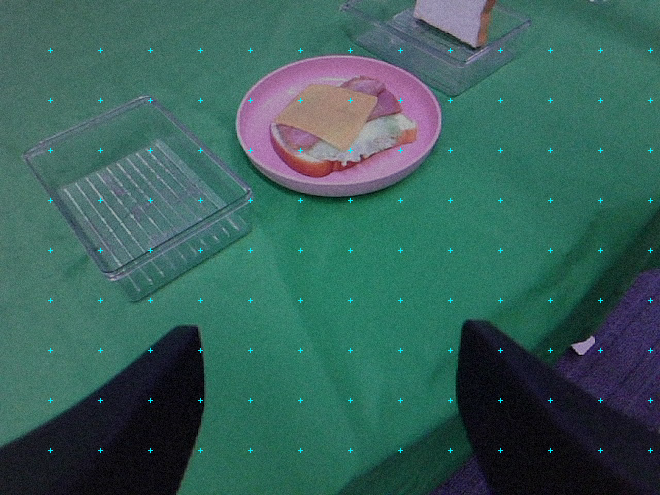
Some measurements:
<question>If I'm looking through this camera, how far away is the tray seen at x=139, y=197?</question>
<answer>49.7 cm</answer>
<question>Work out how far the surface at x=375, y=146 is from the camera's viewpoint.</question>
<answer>50.4 cm</answer>
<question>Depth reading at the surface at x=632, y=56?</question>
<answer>62.9 cm</answer>
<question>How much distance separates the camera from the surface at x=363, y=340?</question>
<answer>39.2 cm</answer>
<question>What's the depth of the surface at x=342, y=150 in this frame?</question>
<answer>49.6 cm</answer>
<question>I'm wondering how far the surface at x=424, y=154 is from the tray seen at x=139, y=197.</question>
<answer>27.8 cm</answer>
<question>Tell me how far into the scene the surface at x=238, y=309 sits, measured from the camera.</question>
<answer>41.2 cm</answer>
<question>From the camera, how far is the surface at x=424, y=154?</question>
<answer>48.4 cm</answer>
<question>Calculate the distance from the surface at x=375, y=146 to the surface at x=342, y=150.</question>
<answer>3.4 cm</answer>
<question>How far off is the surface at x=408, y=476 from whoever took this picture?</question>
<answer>38.7 cm</answer>
